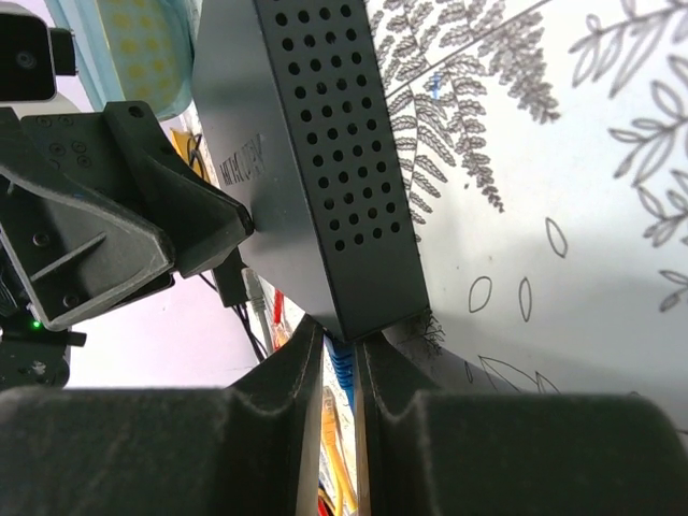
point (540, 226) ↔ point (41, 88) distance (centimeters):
26.4
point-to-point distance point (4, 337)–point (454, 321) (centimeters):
28.4
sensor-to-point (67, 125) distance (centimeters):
21.1
